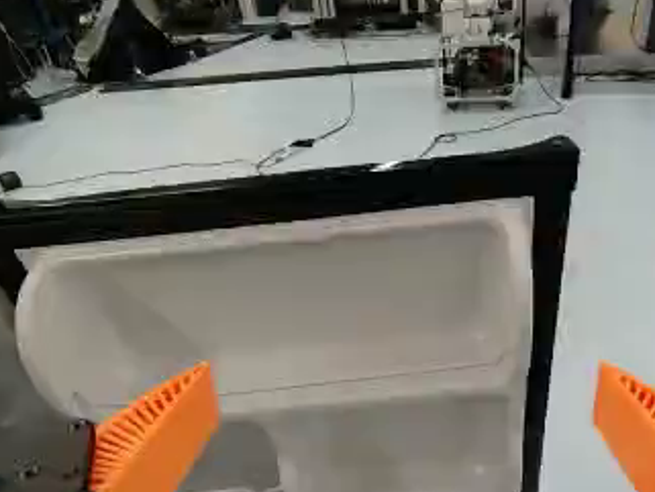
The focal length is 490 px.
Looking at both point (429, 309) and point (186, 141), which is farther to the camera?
point (186, 141)

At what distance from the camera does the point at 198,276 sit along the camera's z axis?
41.4 cm

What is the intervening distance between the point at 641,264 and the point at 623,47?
245.2 cm

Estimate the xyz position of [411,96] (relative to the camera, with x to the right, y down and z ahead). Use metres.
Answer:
(0.607, -1.064, 3.479)

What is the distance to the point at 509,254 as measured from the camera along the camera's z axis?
348 millimetres

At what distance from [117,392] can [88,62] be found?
5.408 m

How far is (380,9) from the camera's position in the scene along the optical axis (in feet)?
19.370

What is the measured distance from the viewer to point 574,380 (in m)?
1.122

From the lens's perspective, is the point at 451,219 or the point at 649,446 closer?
the point at 649,446

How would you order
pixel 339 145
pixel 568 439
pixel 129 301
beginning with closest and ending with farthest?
1. pixel 129 301
2. pixel 568 439
3. pixel 339 145

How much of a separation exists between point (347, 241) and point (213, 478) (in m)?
0.271

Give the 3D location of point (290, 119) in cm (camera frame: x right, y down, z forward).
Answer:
(-22.9, -85.6, 344.0)

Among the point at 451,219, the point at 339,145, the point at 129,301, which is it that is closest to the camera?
the point at 451,219

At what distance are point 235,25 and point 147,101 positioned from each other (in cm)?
386.6

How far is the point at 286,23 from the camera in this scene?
6.890 metres

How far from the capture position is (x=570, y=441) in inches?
38.41

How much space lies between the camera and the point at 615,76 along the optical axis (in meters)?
3.207

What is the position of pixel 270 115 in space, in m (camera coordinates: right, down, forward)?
(-0.380, -0.916, 3.592)

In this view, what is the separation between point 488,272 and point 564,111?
2.883 meters

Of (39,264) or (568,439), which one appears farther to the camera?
(568,439)

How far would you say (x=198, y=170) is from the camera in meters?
2.825

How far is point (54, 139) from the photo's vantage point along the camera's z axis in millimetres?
3785

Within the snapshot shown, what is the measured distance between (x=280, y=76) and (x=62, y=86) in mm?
2151
